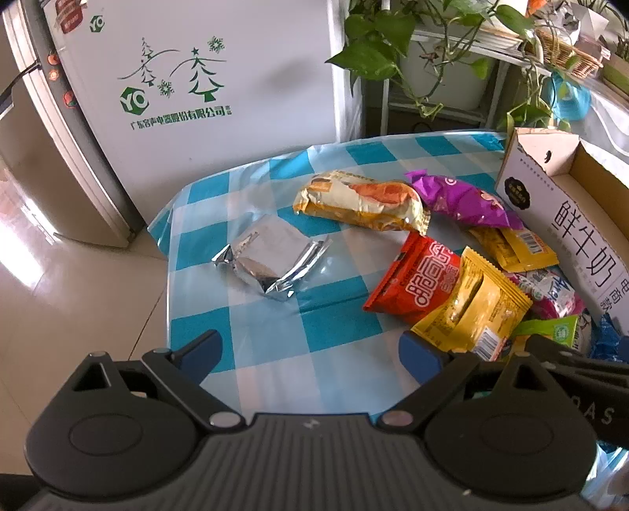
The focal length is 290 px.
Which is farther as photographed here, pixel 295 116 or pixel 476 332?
pixel 295 116

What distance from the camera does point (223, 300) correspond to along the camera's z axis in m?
0.24

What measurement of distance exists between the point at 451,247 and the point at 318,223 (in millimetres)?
131

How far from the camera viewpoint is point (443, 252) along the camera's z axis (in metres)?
0.22

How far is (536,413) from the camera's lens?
0.05 metres

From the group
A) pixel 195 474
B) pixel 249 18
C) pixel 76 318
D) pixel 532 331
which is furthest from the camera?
pixel 76 318

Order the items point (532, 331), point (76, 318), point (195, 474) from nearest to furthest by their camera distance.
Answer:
point (195, 474)
point (532, 331)
point (76, 318)

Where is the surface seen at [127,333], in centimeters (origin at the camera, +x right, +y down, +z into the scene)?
(-41.4, 15.5, 55.5)

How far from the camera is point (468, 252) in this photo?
0.19 m

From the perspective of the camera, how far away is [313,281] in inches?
9.59

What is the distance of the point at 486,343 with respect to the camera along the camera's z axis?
6.24 inches

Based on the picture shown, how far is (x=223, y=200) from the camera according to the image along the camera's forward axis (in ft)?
1.09

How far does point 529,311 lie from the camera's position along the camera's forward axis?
0.585ft

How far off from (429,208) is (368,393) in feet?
0.56

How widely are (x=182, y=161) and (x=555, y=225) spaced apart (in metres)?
0.56

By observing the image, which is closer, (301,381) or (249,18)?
(301,381)

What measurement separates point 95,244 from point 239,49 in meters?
0.76

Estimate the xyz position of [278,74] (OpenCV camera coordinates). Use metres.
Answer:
(-0.042, -0.241, 0.316)

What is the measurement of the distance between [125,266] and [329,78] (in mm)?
672

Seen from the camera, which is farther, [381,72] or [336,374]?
[381,72]

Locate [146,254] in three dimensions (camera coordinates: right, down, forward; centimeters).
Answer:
(-43.0, -2.4, 68.0)

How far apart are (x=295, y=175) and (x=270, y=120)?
10.6 cm

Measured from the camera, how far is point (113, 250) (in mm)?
703
